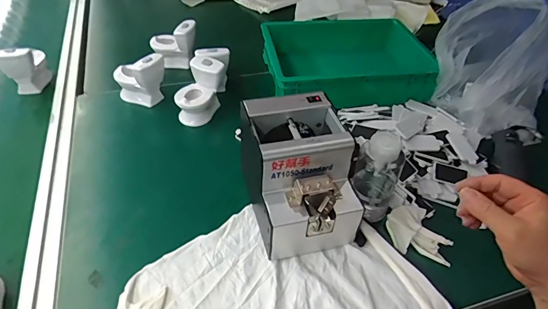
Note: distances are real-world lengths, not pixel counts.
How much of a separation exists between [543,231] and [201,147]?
0.515 meters

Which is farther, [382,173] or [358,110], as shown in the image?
[358,110]

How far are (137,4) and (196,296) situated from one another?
1.181m

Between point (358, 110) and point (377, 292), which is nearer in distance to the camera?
point (377, 292)

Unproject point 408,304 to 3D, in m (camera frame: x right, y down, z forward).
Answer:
(0.168, 0.186, 0.472)

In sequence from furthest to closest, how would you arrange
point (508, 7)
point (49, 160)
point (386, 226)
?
point (508, 7) → point (49, 160) → point (386, 226)

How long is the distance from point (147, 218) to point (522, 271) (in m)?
0.485

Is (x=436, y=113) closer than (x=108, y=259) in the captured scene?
No

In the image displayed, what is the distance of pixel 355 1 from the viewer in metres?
1.042

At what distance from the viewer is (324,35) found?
888 millimetres

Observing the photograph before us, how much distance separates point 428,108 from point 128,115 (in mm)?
587

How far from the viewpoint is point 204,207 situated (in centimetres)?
59.3

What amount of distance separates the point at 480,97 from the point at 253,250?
498 millimetres

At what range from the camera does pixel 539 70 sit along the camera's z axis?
705 mm

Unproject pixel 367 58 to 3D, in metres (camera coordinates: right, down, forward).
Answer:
(0.227, -0.232, 0.919)

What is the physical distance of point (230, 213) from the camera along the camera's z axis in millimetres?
572

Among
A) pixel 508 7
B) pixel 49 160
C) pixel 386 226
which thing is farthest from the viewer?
pixel 508 7

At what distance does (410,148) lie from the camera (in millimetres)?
620

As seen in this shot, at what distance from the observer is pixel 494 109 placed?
716 millimetres

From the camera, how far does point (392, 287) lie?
0.486 metres

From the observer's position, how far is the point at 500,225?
37.6 centimetres

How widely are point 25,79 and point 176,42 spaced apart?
0.297 metres

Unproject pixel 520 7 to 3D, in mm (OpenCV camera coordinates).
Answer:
(437, -259, 671)
